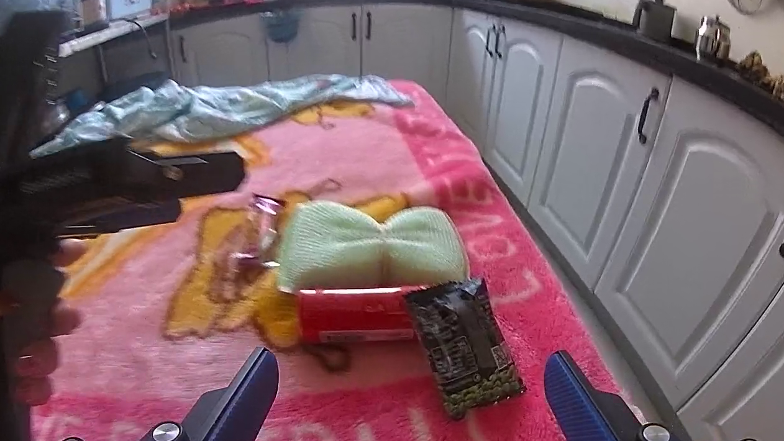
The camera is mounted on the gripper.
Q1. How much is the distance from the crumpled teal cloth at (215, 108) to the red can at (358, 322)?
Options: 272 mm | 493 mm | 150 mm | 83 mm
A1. 493 mm

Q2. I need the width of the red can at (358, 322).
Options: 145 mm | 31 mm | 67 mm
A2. 31 mm

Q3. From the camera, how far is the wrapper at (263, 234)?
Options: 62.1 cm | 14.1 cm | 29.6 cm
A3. 29.6 cm

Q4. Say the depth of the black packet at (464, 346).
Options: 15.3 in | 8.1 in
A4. 8.1 in

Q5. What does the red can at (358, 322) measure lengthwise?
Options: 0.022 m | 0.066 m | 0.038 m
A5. 0.066 m

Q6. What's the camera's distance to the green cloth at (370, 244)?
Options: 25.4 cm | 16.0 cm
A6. 25.4 cm

